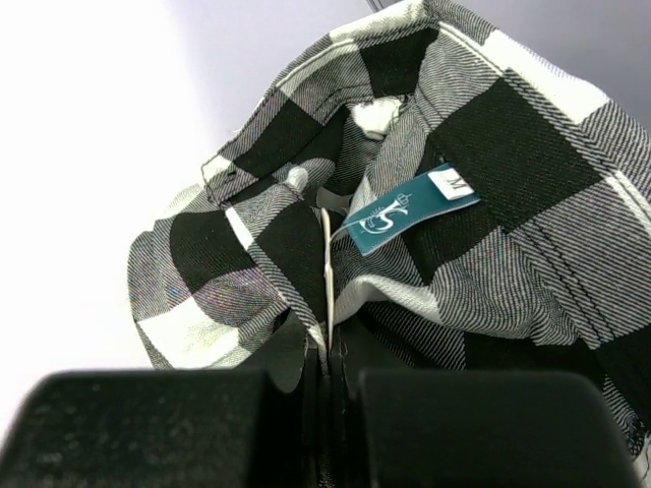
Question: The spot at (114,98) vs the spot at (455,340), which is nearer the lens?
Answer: spot at (455,340)

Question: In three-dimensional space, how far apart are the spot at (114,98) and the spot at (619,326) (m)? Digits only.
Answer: 0.341

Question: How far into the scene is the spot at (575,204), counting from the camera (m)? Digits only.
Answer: 0.092

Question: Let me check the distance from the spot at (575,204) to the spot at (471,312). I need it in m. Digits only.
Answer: 0.036

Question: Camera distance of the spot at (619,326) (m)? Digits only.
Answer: 0.093

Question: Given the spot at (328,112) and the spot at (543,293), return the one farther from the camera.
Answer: spot at (328,112)

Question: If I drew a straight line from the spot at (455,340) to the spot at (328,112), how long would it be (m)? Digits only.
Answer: 0.084

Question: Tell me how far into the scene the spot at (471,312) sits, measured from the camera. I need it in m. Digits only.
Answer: 0.104

